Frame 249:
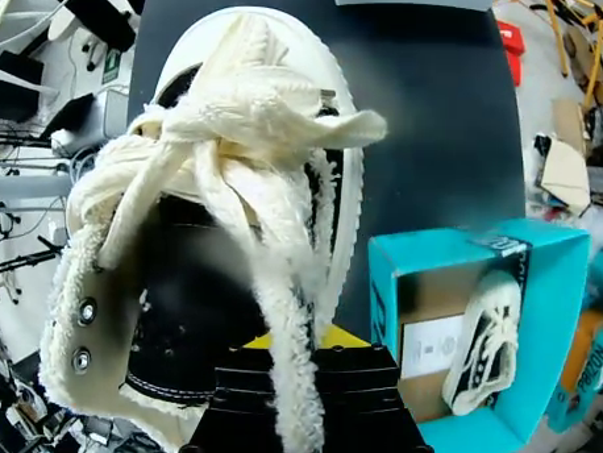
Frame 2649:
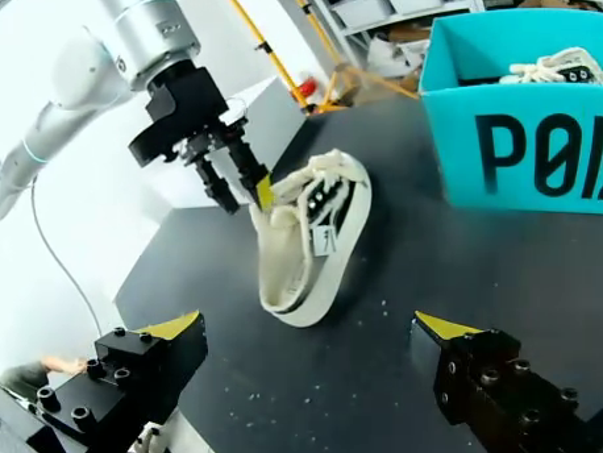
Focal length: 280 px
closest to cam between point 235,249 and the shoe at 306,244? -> The shoe at 306,244 is nearer.
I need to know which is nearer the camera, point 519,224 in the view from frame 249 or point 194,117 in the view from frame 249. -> The closer one is point 194,117 in the view from frame 249.
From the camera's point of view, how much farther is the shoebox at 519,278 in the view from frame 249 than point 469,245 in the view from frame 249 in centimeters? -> It's 8.8 centimeters farther away.
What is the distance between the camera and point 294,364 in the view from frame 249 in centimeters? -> That's 7.4 centimeters.
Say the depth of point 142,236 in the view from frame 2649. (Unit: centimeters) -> Its depth is about 142.0 centimeters.
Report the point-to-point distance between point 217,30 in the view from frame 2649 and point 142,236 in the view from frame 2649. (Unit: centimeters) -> Close to 150.2 centimeters.
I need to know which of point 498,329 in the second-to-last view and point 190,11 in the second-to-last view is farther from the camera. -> point 190,11 in the second-to-last view
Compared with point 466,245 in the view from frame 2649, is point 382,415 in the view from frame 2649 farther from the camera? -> no
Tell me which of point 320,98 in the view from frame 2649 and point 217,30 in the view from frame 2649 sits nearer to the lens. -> Point 217,30 in the view from frame 2649 is the nearer one.
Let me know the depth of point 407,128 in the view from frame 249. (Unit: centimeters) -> That's 36.6 centimeters.
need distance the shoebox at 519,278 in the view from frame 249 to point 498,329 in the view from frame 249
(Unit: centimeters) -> Roughly 10.8 centimeters in a straight line.
